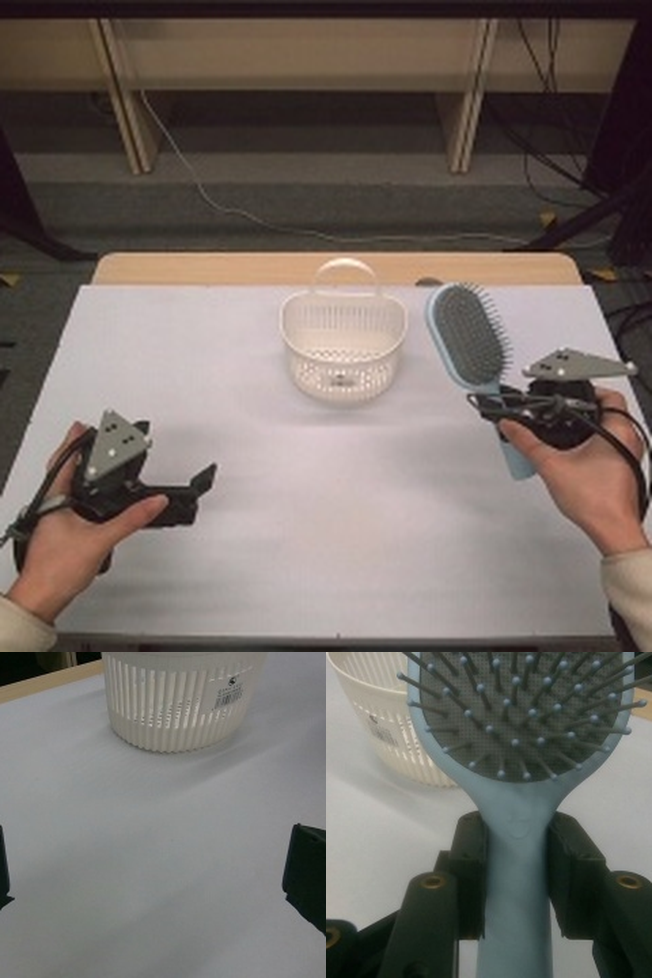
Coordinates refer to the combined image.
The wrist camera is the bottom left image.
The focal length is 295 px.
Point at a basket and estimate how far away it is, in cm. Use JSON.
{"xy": [177, 704], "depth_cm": 24.8}
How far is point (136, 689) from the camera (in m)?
0.249
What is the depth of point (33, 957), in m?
0.169
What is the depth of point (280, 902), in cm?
18.8
